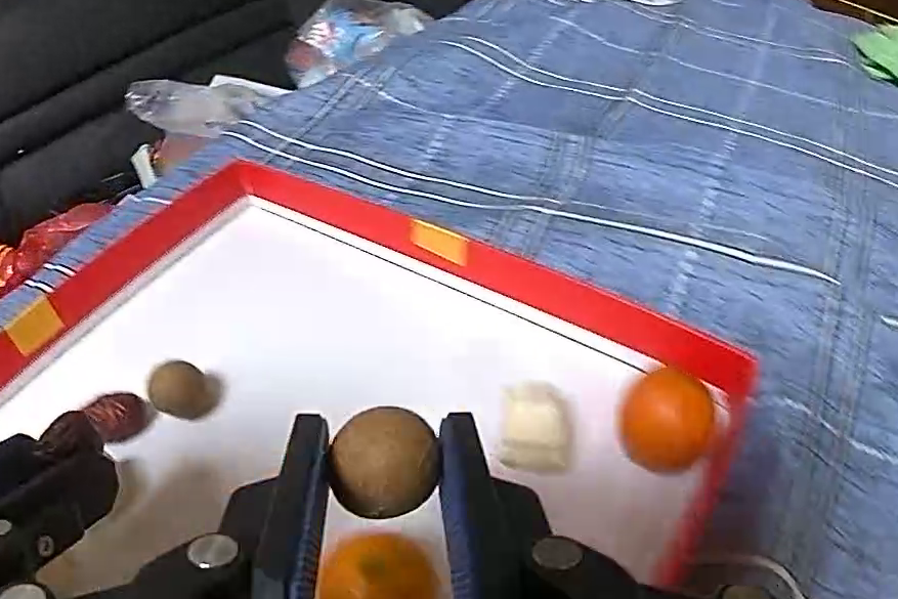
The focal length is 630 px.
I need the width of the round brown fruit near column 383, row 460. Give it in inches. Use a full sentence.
The round brown fruit near column 383, row 460 has a width of 0.7 in.
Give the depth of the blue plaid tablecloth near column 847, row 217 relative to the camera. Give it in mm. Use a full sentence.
From the lens, the blue plaid tablecloth near column 847, row 217 is about 230 mm away.
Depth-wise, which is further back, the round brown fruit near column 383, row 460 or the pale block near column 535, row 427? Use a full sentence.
Between the round brown fruit near column 383, row 460 and the pale block near column 535, row 427, the object deeper in the scene is the pale block.
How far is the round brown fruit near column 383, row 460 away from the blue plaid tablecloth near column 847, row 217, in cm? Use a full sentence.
distance from the round brown fruit near column 383, row 460 to the blue plaid tablecloth near column 847, row 217 is roughly 25.5 cm
